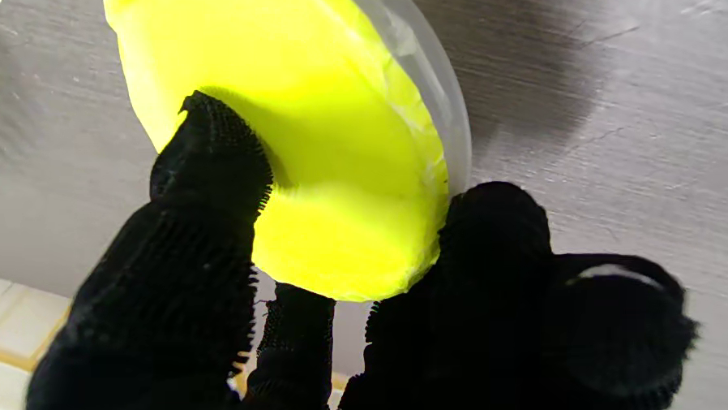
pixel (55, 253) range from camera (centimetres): 32.6
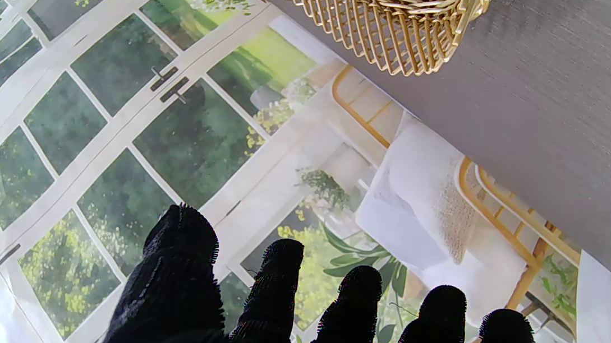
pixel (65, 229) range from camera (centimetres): 65.4
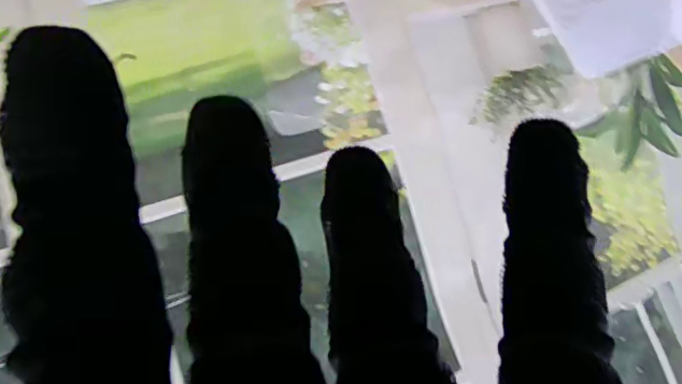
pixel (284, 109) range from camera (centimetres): 50.1
